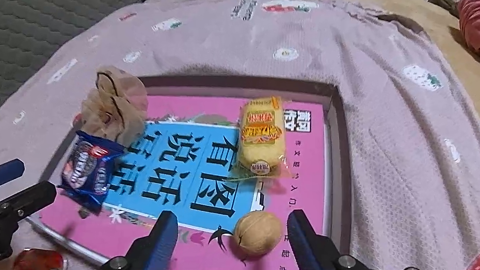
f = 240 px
Does the yellow snack pack at pixel <263, 142> fit in 2 inches of space side to side? True or false?
=> True.
Based on this photo, what's the distance between the blue wrapper at pixel <88, 169> and the yellow snack pack at pixel <263, 142>?
=> 6.7 inches.
How far is the yellow snack pack at pixel <263, 142> from me, looking through this camera?
=> 7.8 inches.
